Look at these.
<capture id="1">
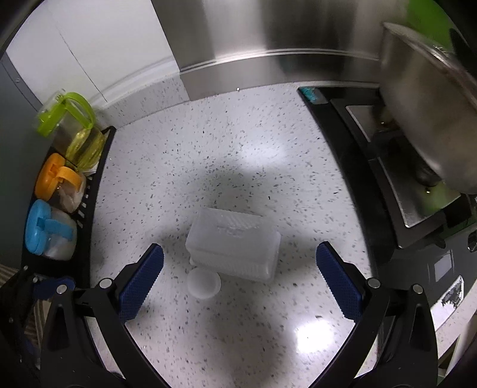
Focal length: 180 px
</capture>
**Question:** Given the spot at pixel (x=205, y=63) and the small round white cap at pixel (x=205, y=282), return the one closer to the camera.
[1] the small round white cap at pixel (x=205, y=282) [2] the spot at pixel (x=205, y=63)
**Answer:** 1

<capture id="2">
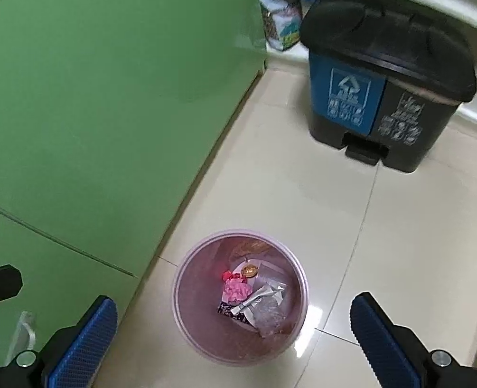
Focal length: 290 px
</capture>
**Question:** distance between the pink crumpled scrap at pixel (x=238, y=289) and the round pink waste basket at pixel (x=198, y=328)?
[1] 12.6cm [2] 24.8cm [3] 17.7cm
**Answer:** 1

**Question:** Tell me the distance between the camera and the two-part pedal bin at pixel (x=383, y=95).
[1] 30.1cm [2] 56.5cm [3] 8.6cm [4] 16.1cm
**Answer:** 2

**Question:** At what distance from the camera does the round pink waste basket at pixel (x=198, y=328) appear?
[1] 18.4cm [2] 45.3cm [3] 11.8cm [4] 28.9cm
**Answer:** 2

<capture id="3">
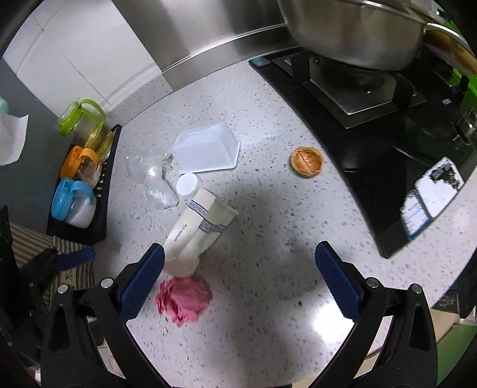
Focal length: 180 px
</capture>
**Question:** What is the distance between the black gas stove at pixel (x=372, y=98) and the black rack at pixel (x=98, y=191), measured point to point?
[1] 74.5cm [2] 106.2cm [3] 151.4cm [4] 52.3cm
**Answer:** 4

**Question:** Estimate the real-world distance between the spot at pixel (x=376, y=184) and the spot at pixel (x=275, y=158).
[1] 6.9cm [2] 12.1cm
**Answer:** 2

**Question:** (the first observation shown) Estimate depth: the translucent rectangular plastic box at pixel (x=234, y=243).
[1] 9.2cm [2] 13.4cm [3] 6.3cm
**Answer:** 2

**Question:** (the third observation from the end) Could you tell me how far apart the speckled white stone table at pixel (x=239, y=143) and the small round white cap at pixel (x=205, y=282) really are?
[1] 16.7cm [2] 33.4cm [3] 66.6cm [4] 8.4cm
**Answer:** 1

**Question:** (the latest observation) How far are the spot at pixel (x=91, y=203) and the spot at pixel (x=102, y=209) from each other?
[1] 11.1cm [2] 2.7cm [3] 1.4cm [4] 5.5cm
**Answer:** 2

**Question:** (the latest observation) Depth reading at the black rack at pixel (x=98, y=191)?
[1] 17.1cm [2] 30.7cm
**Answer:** 2

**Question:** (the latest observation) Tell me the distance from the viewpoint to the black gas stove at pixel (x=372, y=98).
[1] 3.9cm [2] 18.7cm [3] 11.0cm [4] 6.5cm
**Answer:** 2

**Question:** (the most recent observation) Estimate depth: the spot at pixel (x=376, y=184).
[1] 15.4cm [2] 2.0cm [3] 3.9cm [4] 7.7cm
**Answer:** 1

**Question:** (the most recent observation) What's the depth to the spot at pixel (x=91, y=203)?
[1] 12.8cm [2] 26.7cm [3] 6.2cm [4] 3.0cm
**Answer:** 2

